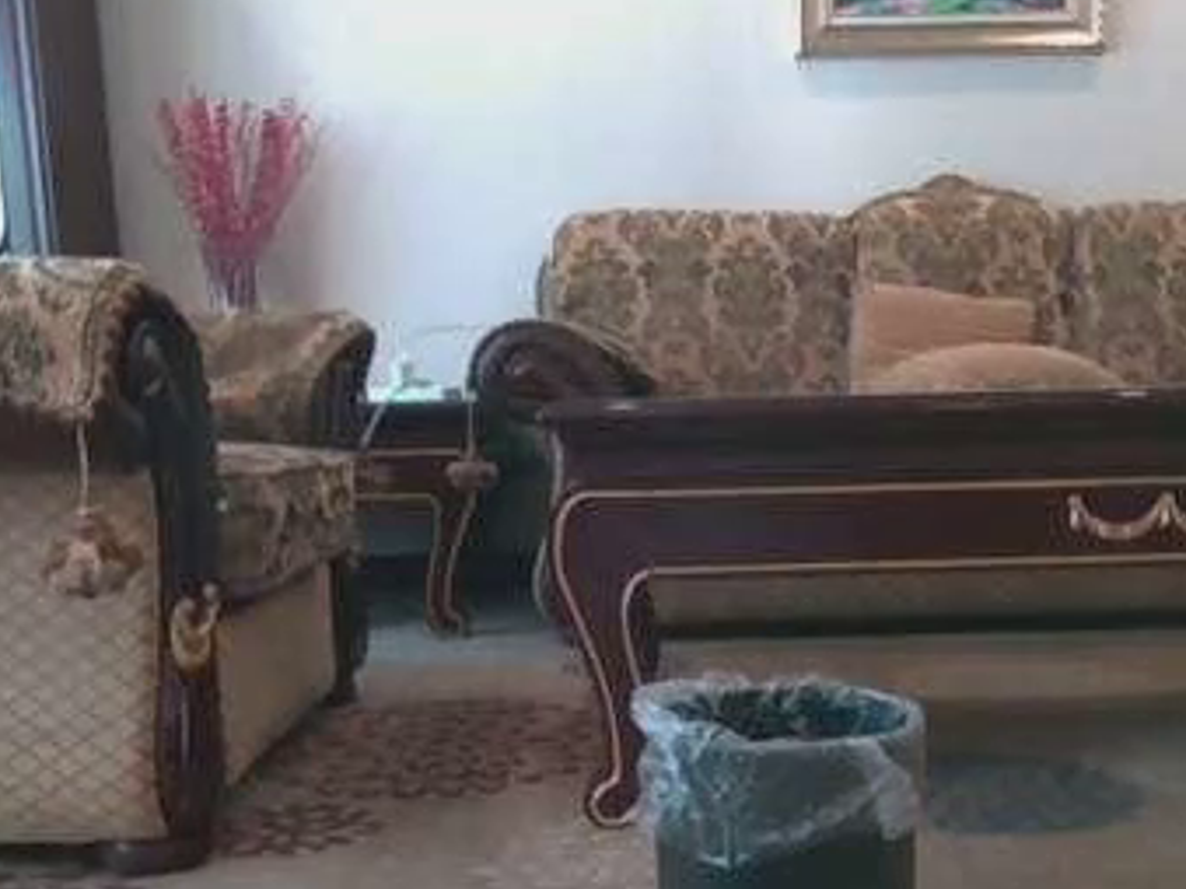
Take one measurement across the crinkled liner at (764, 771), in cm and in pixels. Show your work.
Physical size ≈ 22.1 cm
Edge pixels: (641, 771), (921, 771)
Size in the image = 921 − 641 = 280 px
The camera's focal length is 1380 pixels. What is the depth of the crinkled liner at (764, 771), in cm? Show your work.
Distance from the camera = focal length × physical size / size in the image = 1380 × 22.1 / 280 = 108.9 cm
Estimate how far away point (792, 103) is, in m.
3.623
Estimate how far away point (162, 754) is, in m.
1.523
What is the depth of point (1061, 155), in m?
3.648
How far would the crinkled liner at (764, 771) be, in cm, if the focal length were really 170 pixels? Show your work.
Distance from the camera = focal length × physical size / size in the image = 170 × 22.1 / 280 = 13.4 cm
